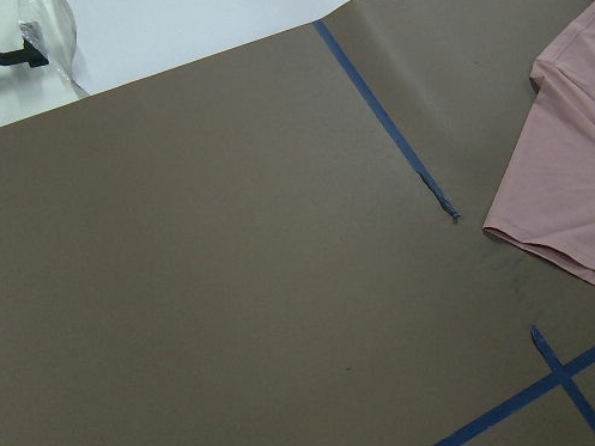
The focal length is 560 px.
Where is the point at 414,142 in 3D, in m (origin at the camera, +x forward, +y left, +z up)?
(0.504, -0.107, 0.073)

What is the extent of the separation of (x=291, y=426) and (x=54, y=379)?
17.2cm

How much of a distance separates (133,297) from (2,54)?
35.3cm

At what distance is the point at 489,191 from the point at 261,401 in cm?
26.3

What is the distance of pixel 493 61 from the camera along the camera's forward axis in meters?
0.552

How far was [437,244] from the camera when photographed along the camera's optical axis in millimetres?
459

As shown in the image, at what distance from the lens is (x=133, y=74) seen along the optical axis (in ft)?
2.131

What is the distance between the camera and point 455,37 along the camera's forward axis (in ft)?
1.851

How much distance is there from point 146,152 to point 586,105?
414 millimetres

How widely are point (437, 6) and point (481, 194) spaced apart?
227 millimetres

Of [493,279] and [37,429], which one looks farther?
[493,279]

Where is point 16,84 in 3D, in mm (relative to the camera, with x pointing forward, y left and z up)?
(642, 313, 155)

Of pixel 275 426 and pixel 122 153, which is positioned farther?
pixel 122 153

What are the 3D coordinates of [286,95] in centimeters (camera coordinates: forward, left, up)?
(52.5, 1.0, 12.0)

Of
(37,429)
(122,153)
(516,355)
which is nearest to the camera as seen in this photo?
(37,429)

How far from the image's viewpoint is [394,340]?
422mm

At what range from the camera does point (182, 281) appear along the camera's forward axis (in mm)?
440

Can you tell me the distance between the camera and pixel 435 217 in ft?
1.544

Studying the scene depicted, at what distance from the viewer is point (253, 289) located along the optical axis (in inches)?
17.22

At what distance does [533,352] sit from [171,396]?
0.897 ft

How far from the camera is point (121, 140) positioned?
1.630ft

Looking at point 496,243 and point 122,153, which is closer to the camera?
point 496,243

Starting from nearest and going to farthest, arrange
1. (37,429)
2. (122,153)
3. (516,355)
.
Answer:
1. (37,429)
2. (516,355)
3. (122,153)
